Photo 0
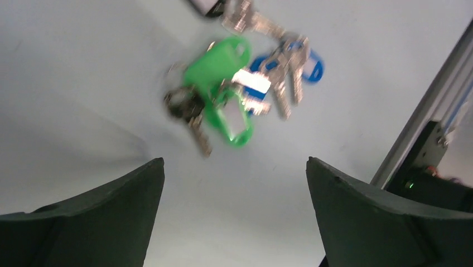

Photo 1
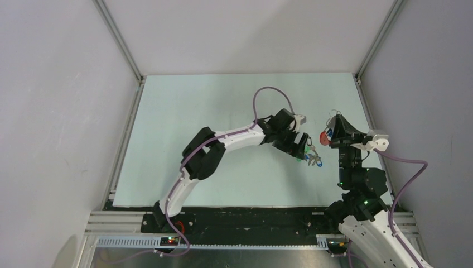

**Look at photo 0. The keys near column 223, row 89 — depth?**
15.9 cm.

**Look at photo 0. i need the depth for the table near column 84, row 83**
12.5 cm.

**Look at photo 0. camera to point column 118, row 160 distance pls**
14.3 cm.

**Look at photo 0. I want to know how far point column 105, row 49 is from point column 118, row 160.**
6.3 cm.

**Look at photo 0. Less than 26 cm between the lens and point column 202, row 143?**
Yes.

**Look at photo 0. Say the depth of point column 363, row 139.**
25.9 cm.

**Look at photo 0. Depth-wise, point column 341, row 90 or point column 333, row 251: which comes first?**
Point column 333, row 251.

